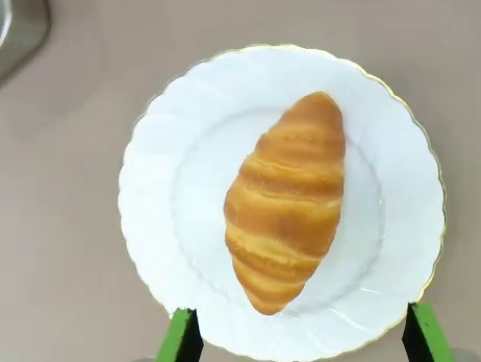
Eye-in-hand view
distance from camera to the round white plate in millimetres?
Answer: 233 mm.
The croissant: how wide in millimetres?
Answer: 63 mm.
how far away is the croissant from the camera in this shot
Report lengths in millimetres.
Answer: 200 mm.
